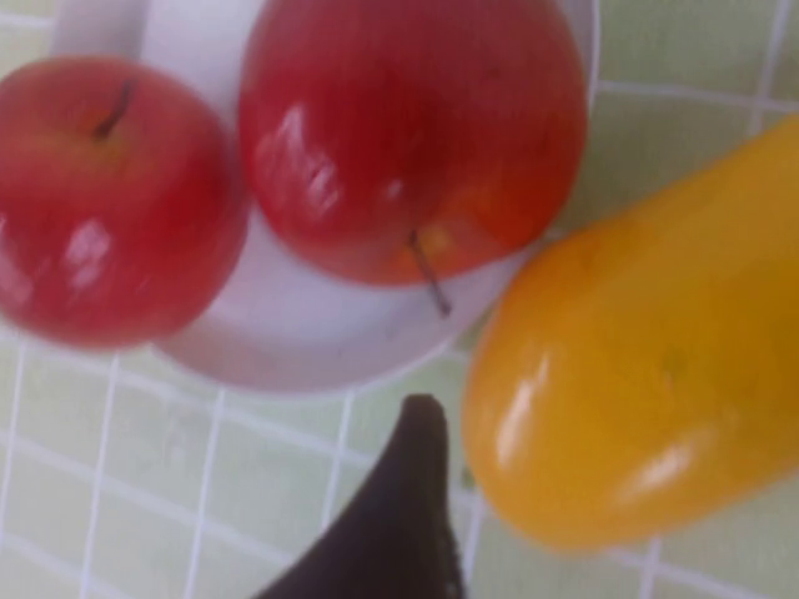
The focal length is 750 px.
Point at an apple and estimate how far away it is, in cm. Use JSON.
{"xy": [122, 212], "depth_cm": 19.2}
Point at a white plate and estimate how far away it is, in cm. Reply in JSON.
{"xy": [287, 330], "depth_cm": 26.2}
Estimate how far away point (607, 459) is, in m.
0.166
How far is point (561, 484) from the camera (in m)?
0.172
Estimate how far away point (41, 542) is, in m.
0.325
